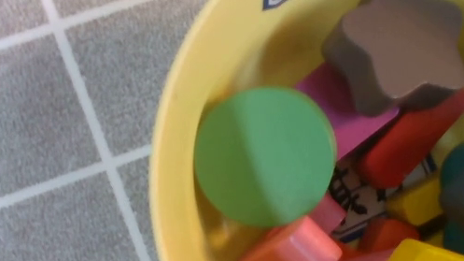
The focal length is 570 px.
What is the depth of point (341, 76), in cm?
13.9
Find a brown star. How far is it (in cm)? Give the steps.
Pixel: (395, 43)
Endpoints: (344, 77), (460, 9)
Apparent size = √((460 − 344)² + (77 − 9)²) = 134 px
True size ≈ 3.2 cm
Distance from the camera = focal length × true size ÷ apparent size = 570 × 3.2 ÷ 134 = 13.6 cm
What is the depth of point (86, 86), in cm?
15.2
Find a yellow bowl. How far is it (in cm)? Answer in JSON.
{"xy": [172, 208], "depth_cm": 11.7}
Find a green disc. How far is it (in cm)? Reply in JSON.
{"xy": [264, 156], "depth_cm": 13.1}
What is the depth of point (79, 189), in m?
0.152
